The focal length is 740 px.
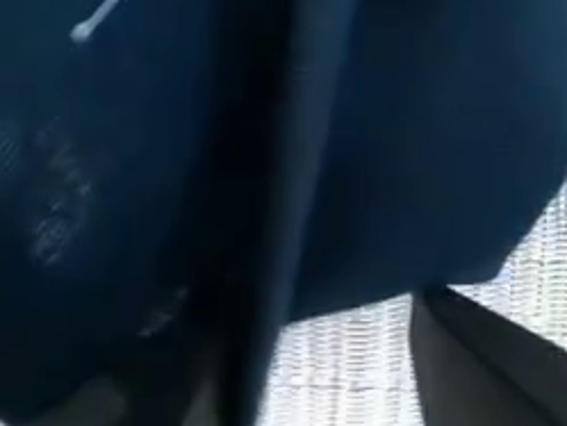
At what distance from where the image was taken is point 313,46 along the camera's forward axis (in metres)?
0.10

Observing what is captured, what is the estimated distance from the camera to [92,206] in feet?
0.36

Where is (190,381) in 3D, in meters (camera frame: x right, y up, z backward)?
(-0.009, -0.017, -0.073)

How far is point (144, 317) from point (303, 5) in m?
0.05

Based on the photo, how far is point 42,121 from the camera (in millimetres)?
107

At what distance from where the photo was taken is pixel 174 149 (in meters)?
0.11

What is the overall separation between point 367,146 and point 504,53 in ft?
0.08

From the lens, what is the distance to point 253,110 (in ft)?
0.35

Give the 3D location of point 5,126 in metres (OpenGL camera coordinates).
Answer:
(-0.041, 0.013, -0.107)

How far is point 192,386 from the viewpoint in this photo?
0.07 m

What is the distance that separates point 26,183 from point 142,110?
21 millimetres

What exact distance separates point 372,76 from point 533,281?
46mm

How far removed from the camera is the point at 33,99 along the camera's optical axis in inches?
4.17

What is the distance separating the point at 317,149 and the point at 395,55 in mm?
17

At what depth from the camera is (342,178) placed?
4.27 inches

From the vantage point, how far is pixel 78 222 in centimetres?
11.0

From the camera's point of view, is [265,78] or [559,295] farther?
[559,295]

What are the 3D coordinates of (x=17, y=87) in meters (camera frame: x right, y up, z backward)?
(-0.039, 0.018, -0.106)

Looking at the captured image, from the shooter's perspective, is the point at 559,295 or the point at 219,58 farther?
the point at 559,295
